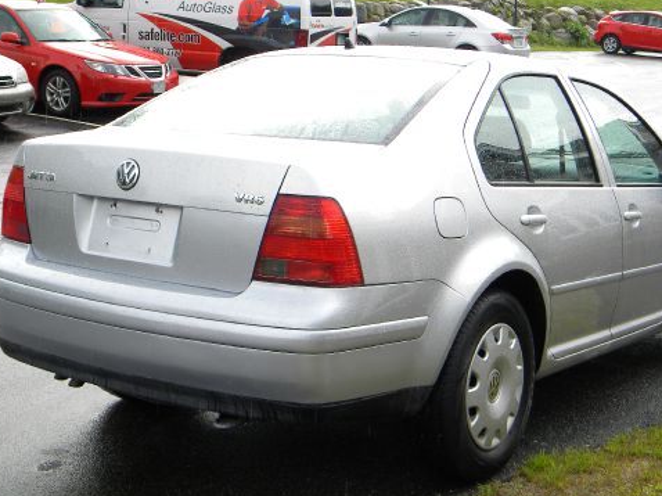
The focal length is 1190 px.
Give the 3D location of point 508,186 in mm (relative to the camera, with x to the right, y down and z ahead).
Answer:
(695, -241, 4638)

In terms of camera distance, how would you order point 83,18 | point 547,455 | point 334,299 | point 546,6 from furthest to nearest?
point 546,6 → point 83,18 → point 547,455 → point 334,299

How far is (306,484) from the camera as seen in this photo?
4482 mm

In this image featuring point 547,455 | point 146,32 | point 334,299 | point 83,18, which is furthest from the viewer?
point 146,32

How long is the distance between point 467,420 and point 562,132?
5.09 ft

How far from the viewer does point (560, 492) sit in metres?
4.32

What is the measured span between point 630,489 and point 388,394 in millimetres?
1005

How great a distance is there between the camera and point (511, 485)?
4430 mm

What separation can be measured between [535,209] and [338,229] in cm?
115

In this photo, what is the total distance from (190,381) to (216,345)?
0.18 meters

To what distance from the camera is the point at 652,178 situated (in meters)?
5.78

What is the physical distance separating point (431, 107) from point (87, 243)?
138cm

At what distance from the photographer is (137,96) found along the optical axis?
54.8 ft

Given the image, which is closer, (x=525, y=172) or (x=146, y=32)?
(x=525, y=172)

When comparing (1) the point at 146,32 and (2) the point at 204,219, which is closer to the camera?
(2) the point at 204,219

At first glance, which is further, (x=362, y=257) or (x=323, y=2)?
(x=323, y=2)

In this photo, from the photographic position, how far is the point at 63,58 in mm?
16622

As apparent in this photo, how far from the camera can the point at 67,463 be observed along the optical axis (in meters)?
4.65

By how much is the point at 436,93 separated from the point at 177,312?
4.61 ft

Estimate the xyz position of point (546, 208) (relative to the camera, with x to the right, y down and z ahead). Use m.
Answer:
(0.87, -0.16, 4.79)

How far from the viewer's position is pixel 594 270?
201 inches

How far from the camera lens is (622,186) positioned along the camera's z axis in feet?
17.8

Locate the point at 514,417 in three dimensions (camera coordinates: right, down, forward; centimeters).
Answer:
(72, 66, 463)
